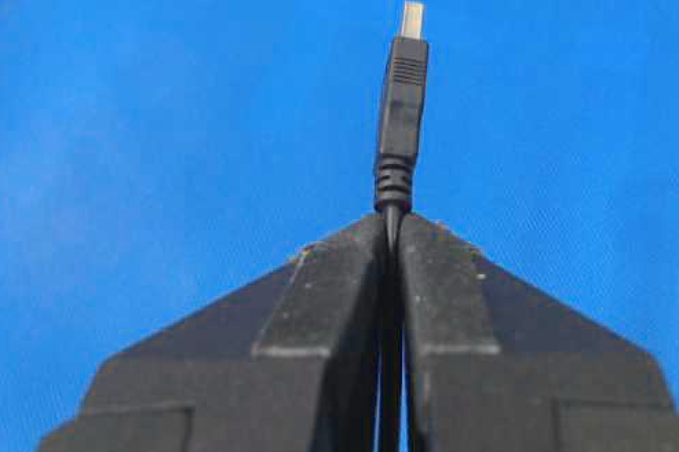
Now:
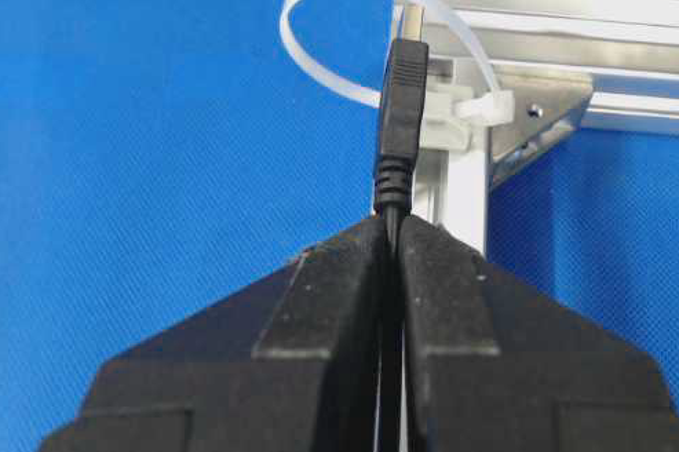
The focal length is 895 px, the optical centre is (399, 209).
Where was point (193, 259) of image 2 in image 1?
[599, 203]
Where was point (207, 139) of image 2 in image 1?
[610, 105]
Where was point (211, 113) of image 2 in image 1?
[613, 83]
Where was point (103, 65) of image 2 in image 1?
[520, 28]
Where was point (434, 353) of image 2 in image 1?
on the gripper
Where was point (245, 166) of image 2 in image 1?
[644, 133]
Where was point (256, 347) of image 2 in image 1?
on the gripper
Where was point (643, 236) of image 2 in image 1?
out of view
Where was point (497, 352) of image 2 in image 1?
on the gripper
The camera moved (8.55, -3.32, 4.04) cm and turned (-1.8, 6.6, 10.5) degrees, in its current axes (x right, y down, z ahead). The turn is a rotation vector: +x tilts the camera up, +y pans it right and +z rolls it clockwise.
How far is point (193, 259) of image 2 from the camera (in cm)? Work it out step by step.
Match in image 1: (599, 203)
Lens distortion: small
With the camera's turn undone = (599, 203) rotated by (1.8, -6.6, -10.5) degrees = (487, 149)
Shift in x = 487 − 193 = 294 px
Pixels from centre = 487 − 399 = 88 px
Depth = (focal length × move right − pixels from centre × move ahead) ÷ shift = (895 × 8.55 − 88 × 4.04) ÷ 294 = (7652.25 − 355.52) ÷ 294 = 7296.73 ÷ 294 = 24.8 cm
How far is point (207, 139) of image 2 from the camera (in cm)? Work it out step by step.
Match in image 1: (610, 105)
Lens distortion: small
With the camera's turn undone = (610, 105) rotated by (1.8, -6.6, -10.5) degrees = (480, 52)
Shift in x = 480 − 207 = 273 px
Pixels from centre = 480 − 399 = 81 px
Depth = (focal length × move right − pixels from centre × move ahead) ÷ shift = (895 × 8.55 − 81 × 4.04) ÷ 273 = (7652.25 − 327.24) ÷ 273 = 7325.01 ÷ 273 = 26.8 cm
